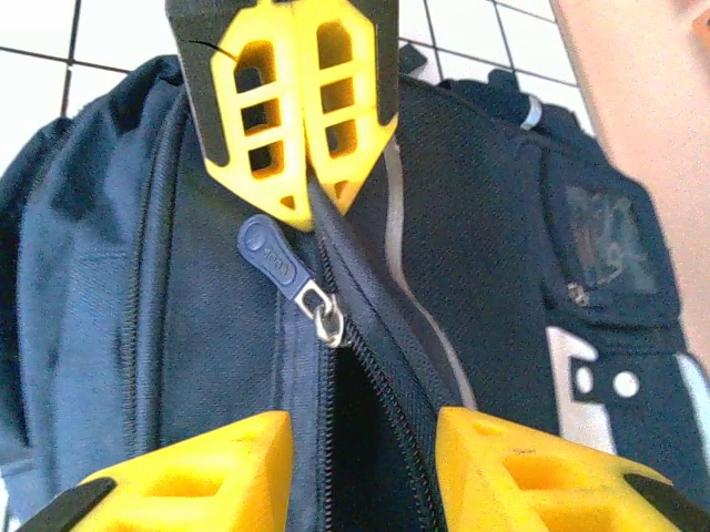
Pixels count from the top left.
Tell me the distance from the viewpoint to the spot at 641,411. Tell me briefly.
26.1 cm, roughly.
How distant is the spot at 606,128 from the spot at 103,228? Tell me briefly.
approx 54.7 cm
Compute the depth of the spot at 606,128 in camera coordinates. Tell me briefly.
50.9 cm, roughly.
Could you tell me how far apart the spot at 407,368 and the spot at 490,17 really are? Tell me briefly.
Around 51.5 cm, point to point.
whats closer to the camera the spot at 54,27 or the spot at 490,17
Tell me briefly.
Pretty sure it's the spot at 54,27.
Give me the depth of the spot at 98,126. Tell me briefly.
I'd estimate 16.9 cm.
Is the camera more than 10 cm away from the spot at 103,228?
yes
What's the depth of the spot at 407,368 in this frame? Tell me briefly.
10.5 cm, roughly.
